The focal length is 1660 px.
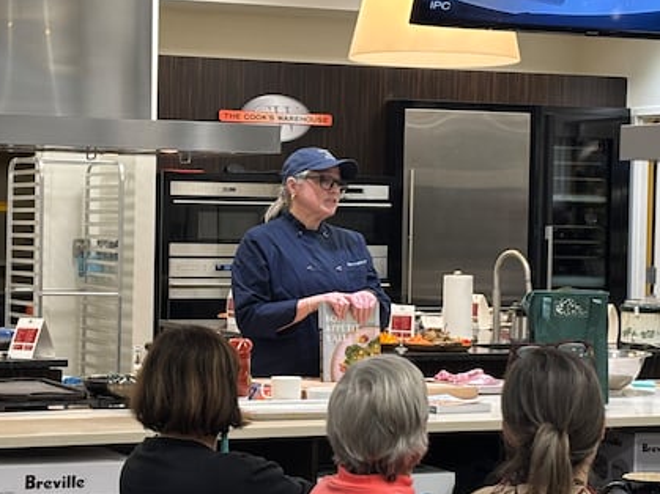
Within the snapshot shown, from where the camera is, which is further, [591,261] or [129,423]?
[591,261]

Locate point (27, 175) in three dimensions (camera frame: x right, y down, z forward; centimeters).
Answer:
(-204, -48, 1119)

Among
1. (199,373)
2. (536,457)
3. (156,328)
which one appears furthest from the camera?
(156,328)

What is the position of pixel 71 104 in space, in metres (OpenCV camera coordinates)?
(-0.78, -0.43, 5.02)

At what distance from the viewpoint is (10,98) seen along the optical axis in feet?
16.2

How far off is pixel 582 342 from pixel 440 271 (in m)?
5.80

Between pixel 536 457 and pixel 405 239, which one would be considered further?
pixel 405 239

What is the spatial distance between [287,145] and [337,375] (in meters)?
5.22

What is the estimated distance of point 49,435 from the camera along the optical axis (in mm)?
4322

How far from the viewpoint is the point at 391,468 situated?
3.33 metres

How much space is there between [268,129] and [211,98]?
5281 millimetres

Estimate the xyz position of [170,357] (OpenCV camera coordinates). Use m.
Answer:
(-0.35, 0.25, 3.67)

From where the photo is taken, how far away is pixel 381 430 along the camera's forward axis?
3314mm

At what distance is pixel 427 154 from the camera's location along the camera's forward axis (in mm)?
10517

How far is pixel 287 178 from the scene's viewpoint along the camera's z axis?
5714 mm

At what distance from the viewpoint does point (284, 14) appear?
1085 centimetres

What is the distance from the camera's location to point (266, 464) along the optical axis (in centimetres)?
356

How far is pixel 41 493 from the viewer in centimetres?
432

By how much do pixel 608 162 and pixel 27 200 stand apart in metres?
3.83

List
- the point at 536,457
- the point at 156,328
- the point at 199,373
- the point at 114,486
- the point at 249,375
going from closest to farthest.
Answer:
the point at 536,457 → the point at 199,373 → the point at 114,486 → the point at 249,375 → the point at 156,328

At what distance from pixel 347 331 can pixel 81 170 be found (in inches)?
214

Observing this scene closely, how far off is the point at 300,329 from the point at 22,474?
1.53m

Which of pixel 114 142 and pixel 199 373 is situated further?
pixel 114 142
